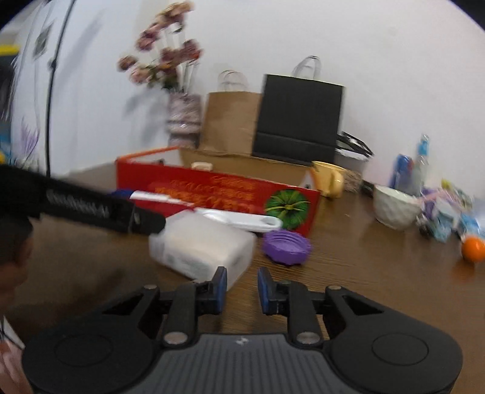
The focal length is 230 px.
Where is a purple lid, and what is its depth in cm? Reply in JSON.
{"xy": [286, 247], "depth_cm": 24.0}
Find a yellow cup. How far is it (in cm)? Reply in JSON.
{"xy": [329, 178], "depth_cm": 52.7}
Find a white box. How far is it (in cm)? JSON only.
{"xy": [203, 245], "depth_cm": 18.8}
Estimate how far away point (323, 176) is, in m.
0.54
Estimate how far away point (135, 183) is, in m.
0.34
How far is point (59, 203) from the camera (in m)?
0.09
